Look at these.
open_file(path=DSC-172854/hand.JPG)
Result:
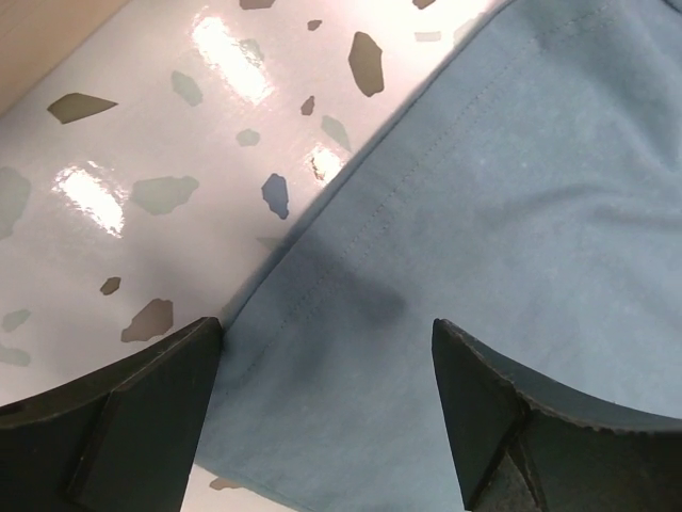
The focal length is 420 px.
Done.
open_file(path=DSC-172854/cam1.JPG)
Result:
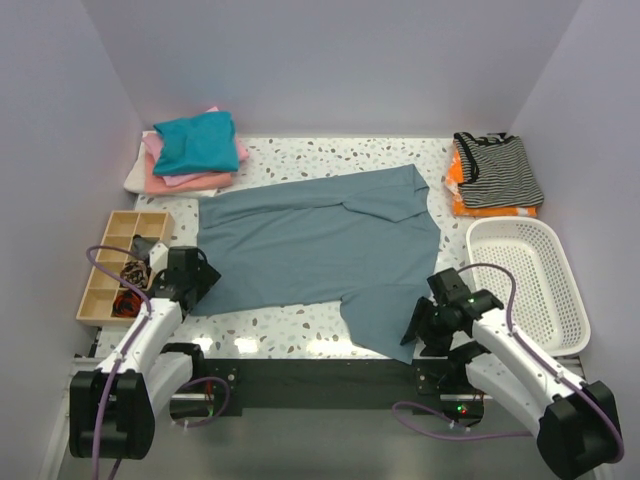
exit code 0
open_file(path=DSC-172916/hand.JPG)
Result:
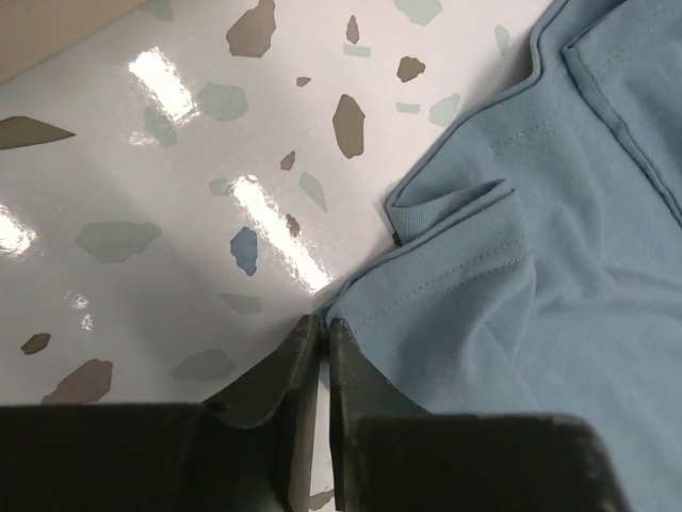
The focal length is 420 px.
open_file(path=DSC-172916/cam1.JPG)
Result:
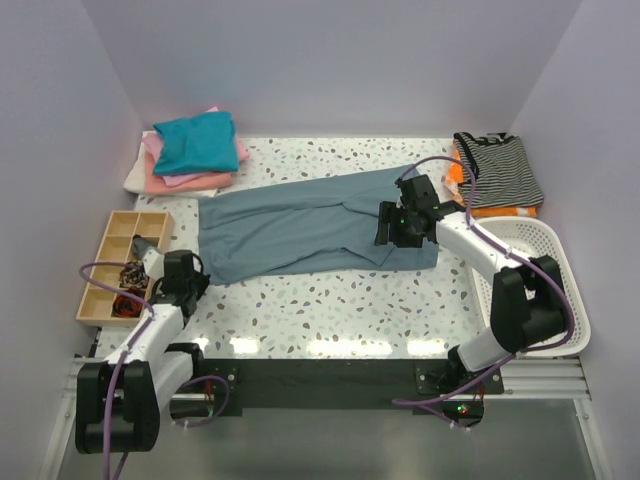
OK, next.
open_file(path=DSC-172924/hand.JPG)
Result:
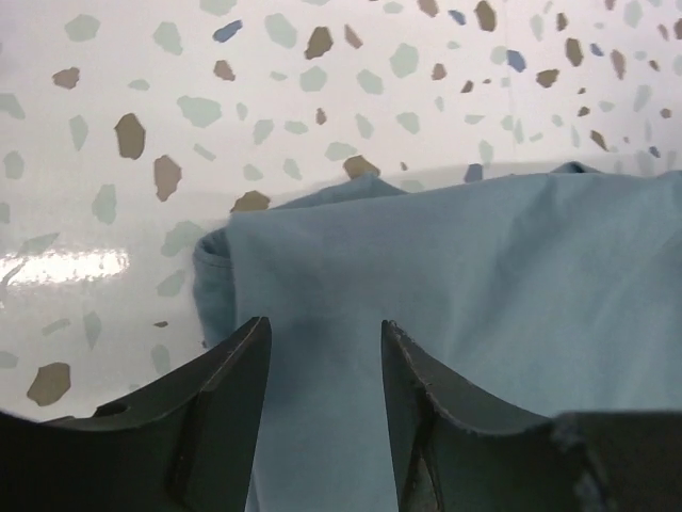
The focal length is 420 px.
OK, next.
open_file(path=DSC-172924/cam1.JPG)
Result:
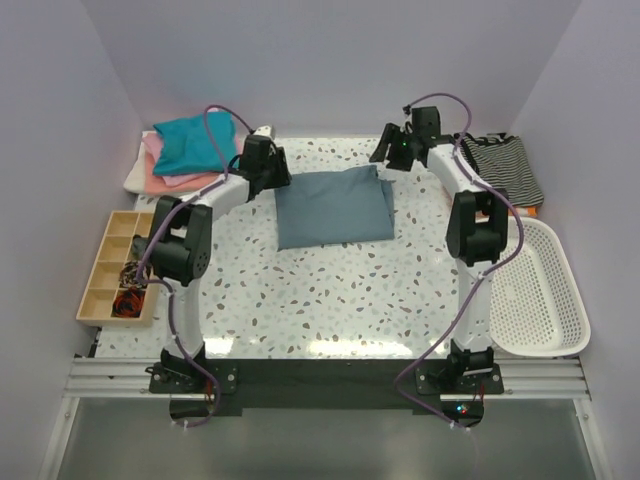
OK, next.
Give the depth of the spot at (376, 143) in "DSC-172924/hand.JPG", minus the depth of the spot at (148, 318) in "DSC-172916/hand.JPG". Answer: 9.9 cm
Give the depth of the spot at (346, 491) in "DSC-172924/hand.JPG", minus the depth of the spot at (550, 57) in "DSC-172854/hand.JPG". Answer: 2.6 cm
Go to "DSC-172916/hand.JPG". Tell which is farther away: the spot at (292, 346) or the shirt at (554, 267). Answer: the shirt at (554, 267)
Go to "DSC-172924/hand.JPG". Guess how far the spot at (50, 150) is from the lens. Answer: approximately 17.6 cm
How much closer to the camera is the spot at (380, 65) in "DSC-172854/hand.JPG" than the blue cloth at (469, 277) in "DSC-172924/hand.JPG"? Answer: 6.4 cm
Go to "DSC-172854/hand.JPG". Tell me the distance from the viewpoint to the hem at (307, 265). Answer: approximately 15.5 cm
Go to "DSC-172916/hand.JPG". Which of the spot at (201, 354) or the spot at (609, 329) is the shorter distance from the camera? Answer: the spot at (201, 354)
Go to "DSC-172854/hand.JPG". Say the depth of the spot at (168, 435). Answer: approximately 10.4 cm
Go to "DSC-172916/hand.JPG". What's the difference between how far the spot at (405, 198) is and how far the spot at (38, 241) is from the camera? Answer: approximately 4.7 cm
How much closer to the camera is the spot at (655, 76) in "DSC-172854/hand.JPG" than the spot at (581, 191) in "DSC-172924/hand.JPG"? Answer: 6.6 cm
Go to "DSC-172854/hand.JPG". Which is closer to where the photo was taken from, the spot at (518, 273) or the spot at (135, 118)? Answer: the spot at (135, 118)
